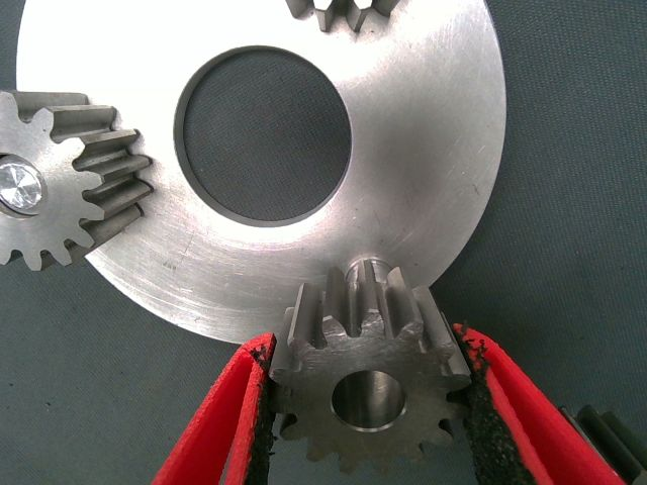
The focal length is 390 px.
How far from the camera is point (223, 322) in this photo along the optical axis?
0.130 meters

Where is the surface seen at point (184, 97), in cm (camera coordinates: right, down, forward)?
(-4.0, -3.8, 10.6)

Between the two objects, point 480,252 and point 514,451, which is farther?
point 480,252

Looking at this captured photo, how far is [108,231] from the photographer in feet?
0.322

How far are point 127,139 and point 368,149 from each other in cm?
6.5

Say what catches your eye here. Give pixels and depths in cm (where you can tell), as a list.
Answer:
- smaller gear (366,386): 8.5 cm
- round steel plate (425,163): 11.2 cm
- short steel post (381,267)

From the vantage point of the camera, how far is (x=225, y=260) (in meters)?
0.122

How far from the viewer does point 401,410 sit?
79 mm

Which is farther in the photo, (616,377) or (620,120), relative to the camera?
(616,377)

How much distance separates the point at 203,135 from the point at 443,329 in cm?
8.6

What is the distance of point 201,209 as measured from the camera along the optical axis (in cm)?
11.6

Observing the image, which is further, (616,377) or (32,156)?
(616,377)

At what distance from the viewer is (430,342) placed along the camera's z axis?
0.077 m

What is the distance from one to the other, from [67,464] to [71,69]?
0.521 ft

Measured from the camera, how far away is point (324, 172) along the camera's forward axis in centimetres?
11.9

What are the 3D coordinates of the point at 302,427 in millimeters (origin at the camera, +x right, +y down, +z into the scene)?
(-6, 40, 81)

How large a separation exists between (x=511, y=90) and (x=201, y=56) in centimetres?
8.8

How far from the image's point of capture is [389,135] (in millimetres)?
110
